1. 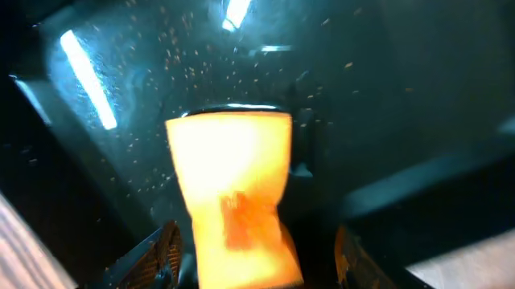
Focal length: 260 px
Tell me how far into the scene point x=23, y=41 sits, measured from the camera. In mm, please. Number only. 131
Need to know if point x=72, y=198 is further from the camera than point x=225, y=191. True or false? True.
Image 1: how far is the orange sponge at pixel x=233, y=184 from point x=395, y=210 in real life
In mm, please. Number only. 98
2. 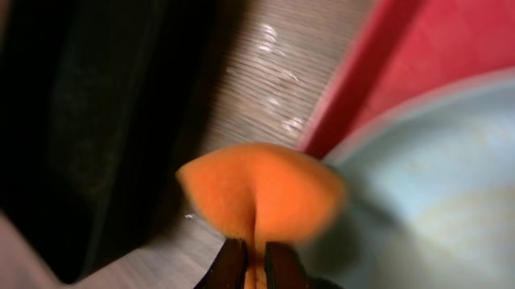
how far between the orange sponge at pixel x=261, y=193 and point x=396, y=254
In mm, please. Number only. 68
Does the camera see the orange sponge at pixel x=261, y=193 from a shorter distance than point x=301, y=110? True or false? True.
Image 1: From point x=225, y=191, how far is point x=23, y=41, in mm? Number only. 129
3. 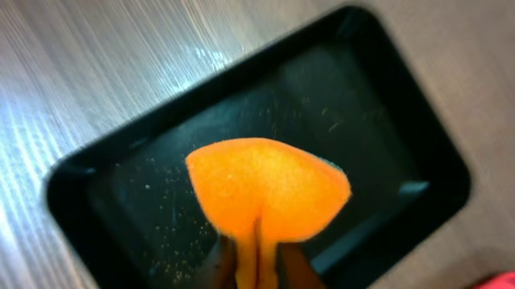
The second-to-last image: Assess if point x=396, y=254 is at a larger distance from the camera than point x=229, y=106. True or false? False.
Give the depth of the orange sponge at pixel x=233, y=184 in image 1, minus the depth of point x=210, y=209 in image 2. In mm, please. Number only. 23
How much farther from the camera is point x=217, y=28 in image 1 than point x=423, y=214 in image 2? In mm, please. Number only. 24
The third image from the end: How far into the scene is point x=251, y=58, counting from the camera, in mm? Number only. 132
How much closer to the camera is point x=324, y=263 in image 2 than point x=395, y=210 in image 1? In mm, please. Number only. 34
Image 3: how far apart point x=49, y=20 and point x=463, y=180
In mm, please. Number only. 355
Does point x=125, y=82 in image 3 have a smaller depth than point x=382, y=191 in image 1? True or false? False.
